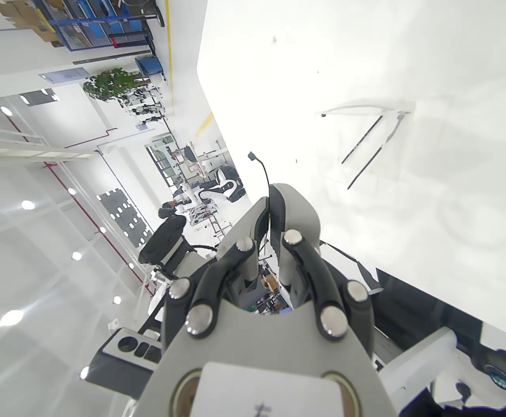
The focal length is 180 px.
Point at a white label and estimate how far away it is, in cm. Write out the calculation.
Position in the image: (229, 390)
Opposite edges: (197, 389), (339, 389)
Span in the image = 339 - 197 = 142 px
Physical span ≈ 3.5 cm
Distance = focal length · physical span / span in the image = 180 · 3.5 / 142 = 4.4 cm
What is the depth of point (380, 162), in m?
0.221
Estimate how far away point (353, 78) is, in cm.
20.2
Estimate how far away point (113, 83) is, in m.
4.105
